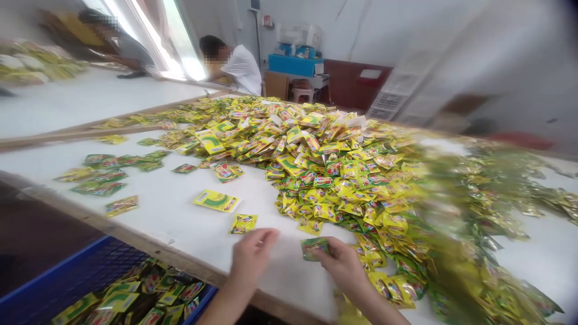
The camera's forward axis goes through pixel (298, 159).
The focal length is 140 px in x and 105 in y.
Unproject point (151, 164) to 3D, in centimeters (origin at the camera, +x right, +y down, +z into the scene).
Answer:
(-52.9, 2.6, 51.3)

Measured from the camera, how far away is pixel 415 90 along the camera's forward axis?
2.012 metres

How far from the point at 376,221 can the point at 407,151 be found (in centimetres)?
33.8

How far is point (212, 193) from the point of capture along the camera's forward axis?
0.420 meters

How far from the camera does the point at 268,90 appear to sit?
2763 millimetres

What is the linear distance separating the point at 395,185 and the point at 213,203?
52.0cm

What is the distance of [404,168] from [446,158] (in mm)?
392

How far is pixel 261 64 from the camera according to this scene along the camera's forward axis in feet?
9.897

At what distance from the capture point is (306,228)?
0.386m

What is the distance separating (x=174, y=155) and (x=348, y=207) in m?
0.669

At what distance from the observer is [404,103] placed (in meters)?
2.272

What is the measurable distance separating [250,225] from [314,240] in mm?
176

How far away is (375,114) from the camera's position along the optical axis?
8.316 feet

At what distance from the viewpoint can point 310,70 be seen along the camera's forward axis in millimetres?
2364

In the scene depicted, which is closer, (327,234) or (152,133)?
(327,234)

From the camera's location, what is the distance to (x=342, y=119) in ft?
1.475

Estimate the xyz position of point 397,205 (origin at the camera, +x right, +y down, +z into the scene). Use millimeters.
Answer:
(267, 166, 384)

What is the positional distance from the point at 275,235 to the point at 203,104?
3.753 ft

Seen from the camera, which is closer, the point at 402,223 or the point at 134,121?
the point at 402,223

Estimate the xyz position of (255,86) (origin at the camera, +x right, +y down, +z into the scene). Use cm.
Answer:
(-48.3, -110.5, 161.9)
